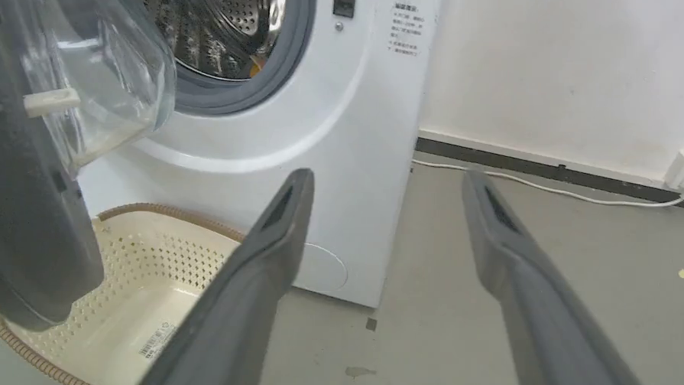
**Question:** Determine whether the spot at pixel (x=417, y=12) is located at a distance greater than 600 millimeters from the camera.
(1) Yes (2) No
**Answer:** (2) No

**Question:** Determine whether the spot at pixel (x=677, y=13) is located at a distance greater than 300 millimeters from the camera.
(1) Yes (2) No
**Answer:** (1) Yes

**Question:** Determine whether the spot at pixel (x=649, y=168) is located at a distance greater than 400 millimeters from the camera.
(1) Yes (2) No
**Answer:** (1) Yes

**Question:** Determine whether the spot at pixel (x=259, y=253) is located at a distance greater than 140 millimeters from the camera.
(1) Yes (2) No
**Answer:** (2) No

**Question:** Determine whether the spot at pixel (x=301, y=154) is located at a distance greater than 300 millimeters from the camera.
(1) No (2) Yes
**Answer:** (2) Yes

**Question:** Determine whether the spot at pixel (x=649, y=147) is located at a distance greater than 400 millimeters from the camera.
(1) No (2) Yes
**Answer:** (2) Yes

